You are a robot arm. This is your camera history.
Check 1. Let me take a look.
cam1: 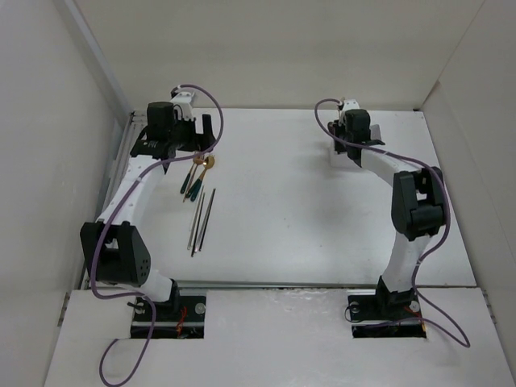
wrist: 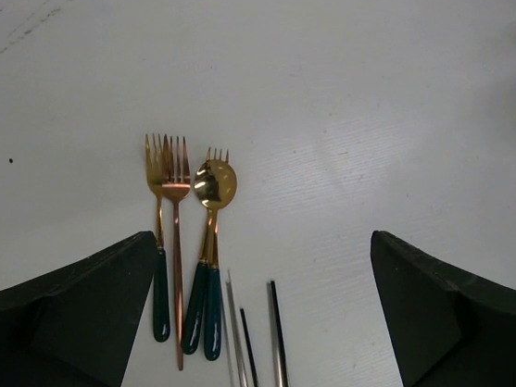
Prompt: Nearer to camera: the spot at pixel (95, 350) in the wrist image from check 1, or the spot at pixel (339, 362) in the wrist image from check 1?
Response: The nearer one is the spot at pixel (95, 350) in the wrist image from check 1.

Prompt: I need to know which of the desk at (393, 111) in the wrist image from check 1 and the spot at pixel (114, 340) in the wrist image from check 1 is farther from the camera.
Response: The desk at (393, 111) in the wrist image from check 1 sits farther back.

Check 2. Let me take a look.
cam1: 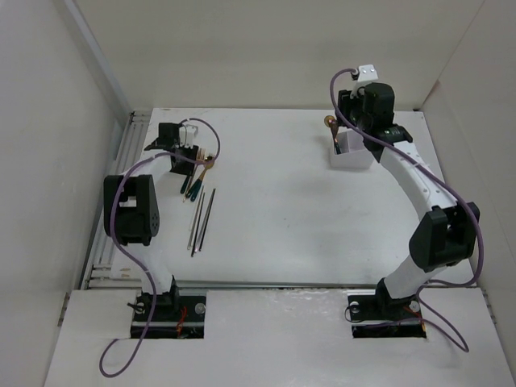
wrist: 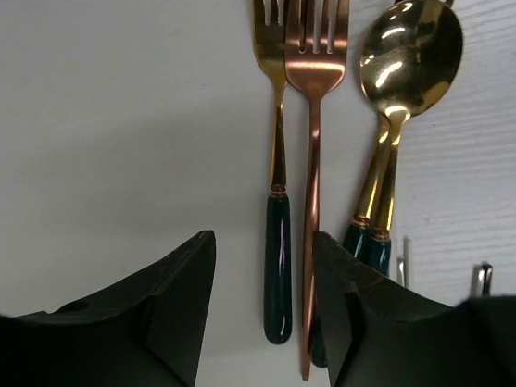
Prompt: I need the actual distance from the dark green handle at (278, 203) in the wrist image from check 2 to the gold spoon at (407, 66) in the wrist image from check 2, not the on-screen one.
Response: 8.1 centimetres or so.

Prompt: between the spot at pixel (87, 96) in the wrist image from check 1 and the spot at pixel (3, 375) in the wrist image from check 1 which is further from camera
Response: The spot at pixel (87, 96) in the wrist image from check 1 is more distant.

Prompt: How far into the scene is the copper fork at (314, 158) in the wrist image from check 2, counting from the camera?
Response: Roughly 16.7 centimetres.

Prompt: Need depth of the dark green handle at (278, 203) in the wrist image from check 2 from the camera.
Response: 17.4 centimetres, roughly.

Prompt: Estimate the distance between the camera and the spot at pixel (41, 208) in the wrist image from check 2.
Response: Looks like 19.6 centimetres.

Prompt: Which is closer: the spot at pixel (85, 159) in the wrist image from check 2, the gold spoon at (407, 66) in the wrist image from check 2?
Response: That would be the gold spoon at (407, 66) in the wrist image from check 2.

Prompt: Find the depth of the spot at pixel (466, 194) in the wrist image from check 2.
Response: The camera is 16.6 centimetres from the spot at pixel (466, 194) in the wrist image from check 2.

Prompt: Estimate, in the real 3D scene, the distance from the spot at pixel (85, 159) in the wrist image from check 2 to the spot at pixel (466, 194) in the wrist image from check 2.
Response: Roughly 18.7 centimetres.

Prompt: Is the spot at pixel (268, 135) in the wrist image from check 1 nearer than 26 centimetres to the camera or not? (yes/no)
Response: No.

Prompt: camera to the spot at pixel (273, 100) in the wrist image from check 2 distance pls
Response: It's roughly 16.5 centimetres from the lens.

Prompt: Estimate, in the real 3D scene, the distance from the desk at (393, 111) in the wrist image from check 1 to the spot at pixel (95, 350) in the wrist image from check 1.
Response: Close to 36.8 centimetres.

